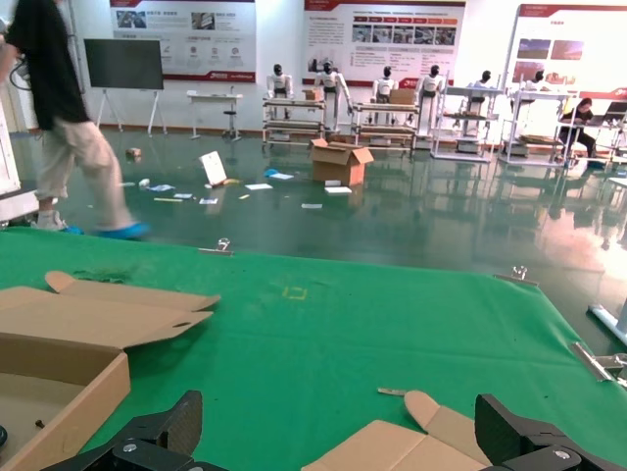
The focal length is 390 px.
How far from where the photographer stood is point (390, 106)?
5.68 m

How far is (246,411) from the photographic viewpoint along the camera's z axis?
41.4 centimetres

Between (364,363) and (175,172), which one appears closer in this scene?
(364,363)

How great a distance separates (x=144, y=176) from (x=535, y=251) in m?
4.20

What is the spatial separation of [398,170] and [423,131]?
1.17m

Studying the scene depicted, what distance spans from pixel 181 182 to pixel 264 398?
14.149ft

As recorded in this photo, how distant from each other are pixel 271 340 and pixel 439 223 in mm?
3210

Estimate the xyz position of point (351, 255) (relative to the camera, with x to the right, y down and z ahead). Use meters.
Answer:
(0.259, 0.127, 2.805)

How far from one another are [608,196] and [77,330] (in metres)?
5.49

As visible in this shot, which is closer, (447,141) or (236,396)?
(236,396)

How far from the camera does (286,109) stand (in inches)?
234.58

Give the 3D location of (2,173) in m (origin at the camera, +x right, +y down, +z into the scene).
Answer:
(-2.253, -0.467, 2.730)

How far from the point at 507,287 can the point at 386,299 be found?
0.24 m

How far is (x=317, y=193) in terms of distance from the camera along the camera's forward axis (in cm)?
413.3

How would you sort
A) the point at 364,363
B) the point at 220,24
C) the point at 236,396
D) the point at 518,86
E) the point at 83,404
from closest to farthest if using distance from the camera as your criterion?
the point at 83,404, the point at 236,396, the point at 364,363, the point at 518,86, the point at 220,24

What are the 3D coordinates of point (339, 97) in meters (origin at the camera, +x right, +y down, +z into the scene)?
(0.361, -2.124, 5.803)

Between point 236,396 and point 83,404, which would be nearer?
point 83,404

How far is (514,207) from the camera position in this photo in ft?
13.15

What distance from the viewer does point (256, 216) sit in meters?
3.50

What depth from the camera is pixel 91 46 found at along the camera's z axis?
627.6cm

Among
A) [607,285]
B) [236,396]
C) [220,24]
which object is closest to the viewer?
[236,396]

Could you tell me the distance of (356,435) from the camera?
0.38 meters

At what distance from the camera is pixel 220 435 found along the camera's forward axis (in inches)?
15.08
